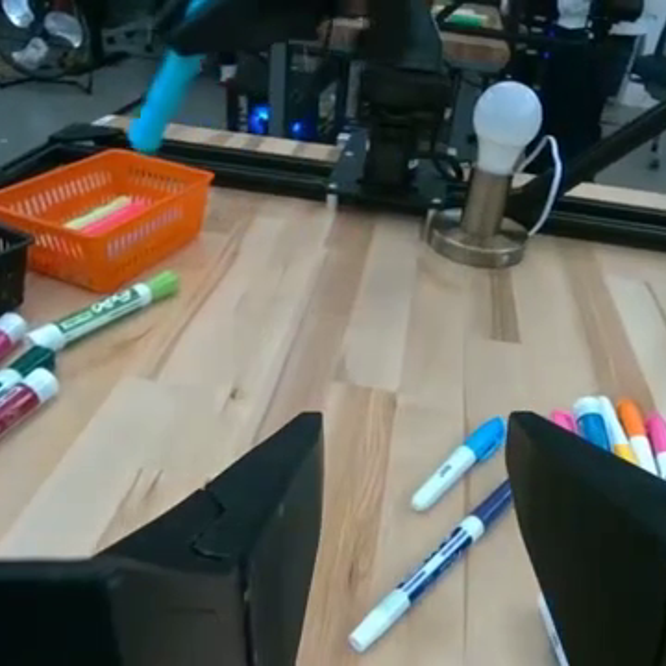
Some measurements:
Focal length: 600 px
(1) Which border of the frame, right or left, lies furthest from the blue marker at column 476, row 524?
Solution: Left.
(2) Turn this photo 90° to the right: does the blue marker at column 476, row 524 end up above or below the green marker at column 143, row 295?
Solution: Below.
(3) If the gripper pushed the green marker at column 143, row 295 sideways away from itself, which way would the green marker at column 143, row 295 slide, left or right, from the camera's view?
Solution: Left.
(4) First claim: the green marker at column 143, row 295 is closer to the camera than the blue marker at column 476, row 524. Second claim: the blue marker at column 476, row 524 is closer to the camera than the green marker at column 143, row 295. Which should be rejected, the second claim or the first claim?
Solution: The first claim.
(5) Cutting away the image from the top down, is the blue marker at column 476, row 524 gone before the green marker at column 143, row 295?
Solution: No.
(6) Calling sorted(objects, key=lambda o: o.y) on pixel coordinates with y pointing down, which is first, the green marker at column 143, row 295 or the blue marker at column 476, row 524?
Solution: The green marker.
